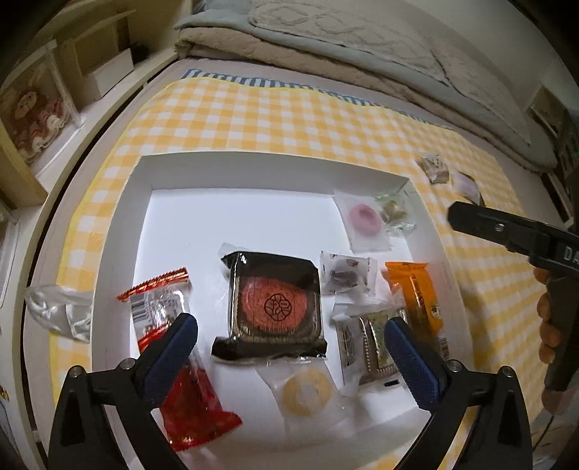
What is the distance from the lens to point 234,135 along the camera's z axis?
10.86 inches

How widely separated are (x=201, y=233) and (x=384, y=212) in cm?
20.9

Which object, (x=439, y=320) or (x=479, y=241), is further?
(x=479, y=241)

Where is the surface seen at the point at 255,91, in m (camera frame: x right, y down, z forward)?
(-0.062, -0.298, 0.339)

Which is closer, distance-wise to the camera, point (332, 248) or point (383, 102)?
point (332, 248)

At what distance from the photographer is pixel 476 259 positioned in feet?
0.881

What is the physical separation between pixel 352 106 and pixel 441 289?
15.45 inches

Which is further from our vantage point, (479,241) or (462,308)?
(479,241)

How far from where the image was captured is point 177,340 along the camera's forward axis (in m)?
0.084

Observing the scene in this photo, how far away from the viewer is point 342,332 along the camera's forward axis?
0.179 m

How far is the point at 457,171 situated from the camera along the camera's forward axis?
1.194 feet

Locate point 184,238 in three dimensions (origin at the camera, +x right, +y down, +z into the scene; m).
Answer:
(-0.098, -0.013, 0.196)

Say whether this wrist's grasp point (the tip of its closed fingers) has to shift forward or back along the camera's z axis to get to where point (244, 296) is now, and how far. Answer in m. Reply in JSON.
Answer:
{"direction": "forward", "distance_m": 0.022}

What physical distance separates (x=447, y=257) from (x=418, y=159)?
238 mm

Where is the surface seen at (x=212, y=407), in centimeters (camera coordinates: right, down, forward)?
(-5.4, 11.0, 12.6)

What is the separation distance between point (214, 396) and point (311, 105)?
0.440 meters

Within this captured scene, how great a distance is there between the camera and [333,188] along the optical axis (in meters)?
0.251

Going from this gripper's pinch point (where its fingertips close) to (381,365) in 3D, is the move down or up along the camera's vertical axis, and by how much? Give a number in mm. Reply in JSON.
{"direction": "down", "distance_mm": 52}

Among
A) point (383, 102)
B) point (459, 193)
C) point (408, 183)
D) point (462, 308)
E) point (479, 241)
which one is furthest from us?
point (383, 102)

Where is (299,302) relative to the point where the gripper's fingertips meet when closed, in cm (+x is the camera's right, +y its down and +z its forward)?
(0.8, 0.2, 3.2)

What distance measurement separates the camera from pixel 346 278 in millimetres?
188

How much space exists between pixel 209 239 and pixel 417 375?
0.627 feet

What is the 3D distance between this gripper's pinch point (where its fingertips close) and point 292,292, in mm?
33

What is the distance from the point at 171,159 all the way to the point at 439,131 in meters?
0.582

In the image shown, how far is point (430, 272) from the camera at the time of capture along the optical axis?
221 millimetres

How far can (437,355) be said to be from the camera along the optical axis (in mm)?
69

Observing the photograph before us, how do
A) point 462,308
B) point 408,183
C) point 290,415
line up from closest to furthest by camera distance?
point 290,415 < point 462,308 < point 408,183
